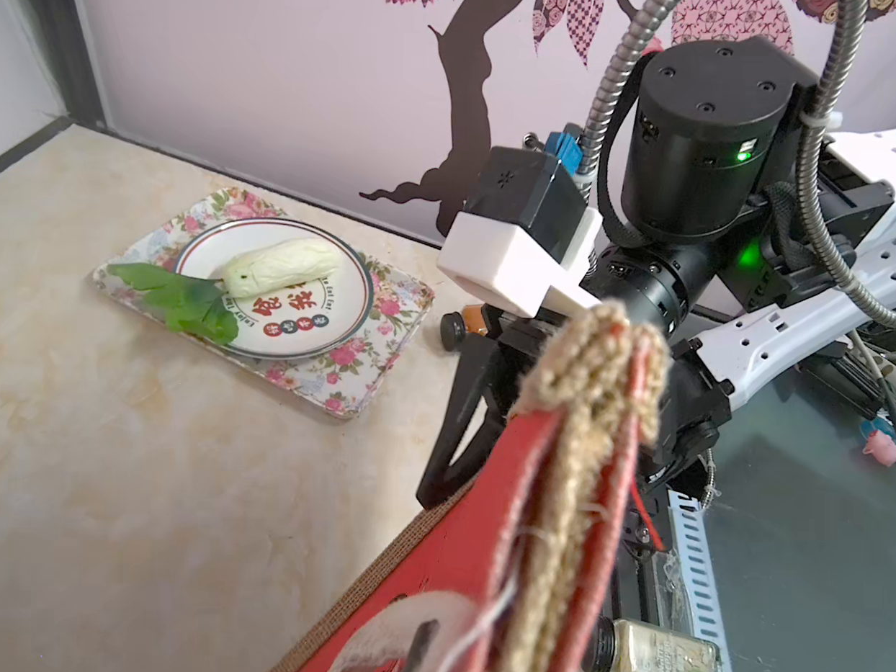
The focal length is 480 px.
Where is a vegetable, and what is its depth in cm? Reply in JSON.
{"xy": [303, 259], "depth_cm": 51.9}
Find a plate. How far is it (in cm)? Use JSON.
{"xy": [293, 322], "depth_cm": 51.6}
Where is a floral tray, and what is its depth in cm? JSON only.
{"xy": [336, 379], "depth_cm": 49.7}
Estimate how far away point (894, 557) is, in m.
0.591
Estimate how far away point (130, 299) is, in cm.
46.5
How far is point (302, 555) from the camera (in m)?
0.394
